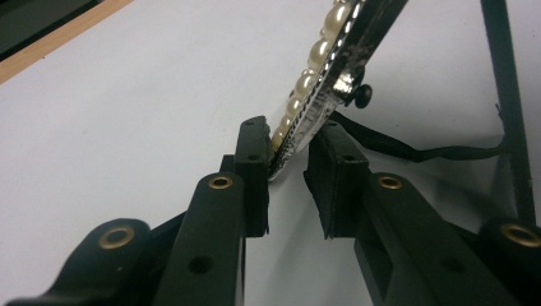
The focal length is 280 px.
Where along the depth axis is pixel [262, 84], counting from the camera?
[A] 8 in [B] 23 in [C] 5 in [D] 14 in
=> A
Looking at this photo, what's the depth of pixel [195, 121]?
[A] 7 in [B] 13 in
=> A
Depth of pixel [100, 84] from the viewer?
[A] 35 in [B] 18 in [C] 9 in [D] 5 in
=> C
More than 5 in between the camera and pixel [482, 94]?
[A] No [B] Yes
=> B
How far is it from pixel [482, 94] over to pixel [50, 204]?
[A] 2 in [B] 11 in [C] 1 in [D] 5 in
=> B
